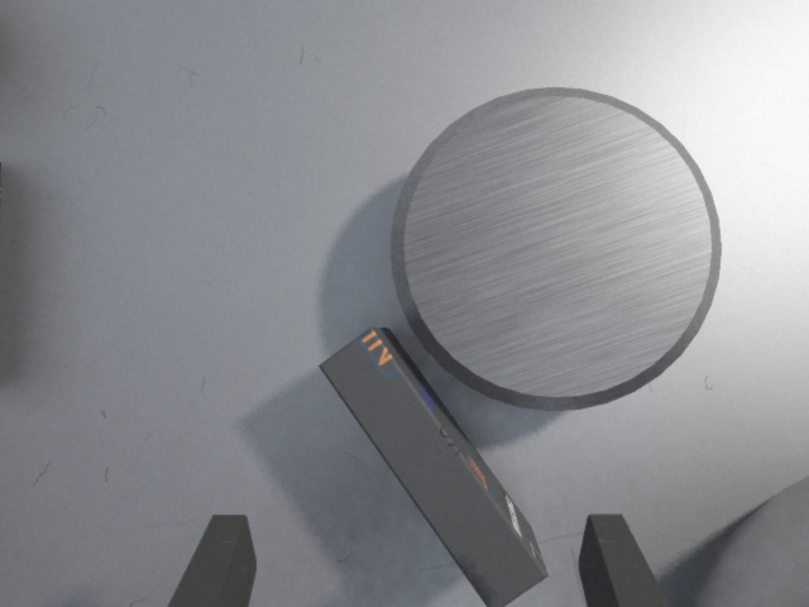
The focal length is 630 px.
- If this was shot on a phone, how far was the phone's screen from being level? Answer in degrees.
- 6 deg
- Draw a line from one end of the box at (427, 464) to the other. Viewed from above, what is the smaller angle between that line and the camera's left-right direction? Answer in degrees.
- 54 deg
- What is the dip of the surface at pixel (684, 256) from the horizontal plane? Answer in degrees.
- 0 deg
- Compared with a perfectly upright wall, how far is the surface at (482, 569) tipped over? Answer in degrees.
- 90 deg
